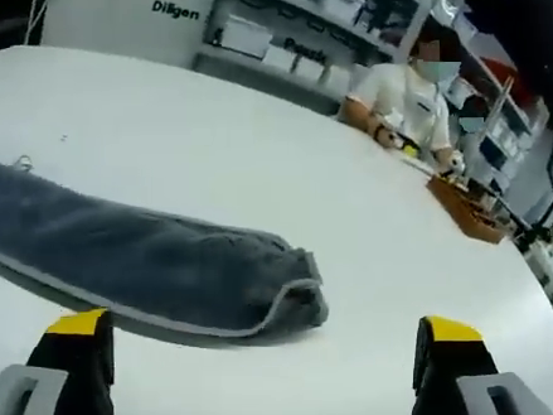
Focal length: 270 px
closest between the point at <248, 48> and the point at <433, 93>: The point at <433, 93>
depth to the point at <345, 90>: 2.2 metres
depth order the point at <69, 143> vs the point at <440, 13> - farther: The point at <440, 13>
